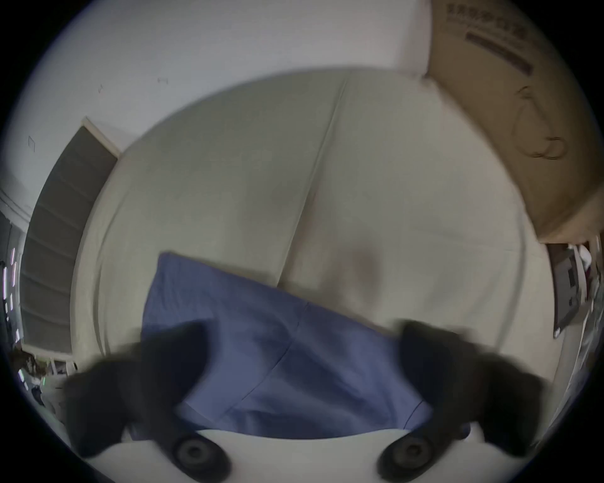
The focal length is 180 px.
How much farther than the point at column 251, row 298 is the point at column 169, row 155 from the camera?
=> Approximately 11.7 centimetres.
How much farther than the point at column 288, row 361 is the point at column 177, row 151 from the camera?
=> Approximately 13.5 centimetres.
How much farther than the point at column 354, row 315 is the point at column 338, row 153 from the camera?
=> Approximately 4.7 centimetres.
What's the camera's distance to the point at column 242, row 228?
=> It's 16.9 centimetres away.
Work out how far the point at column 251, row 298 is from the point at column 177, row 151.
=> It comes to 31.5 centimetres.
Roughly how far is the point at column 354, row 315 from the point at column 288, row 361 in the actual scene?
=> Estimated: 6.5 centimetres.
